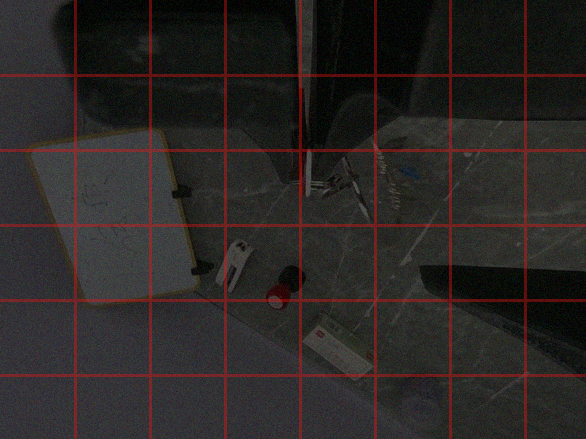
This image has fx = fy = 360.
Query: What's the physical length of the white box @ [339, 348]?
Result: That's around 4.6 inches.
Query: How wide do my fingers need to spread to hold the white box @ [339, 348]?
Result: It's about 2.4 inches across.
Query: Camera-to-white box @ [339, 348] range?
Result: Estimated at 22.6 inches.
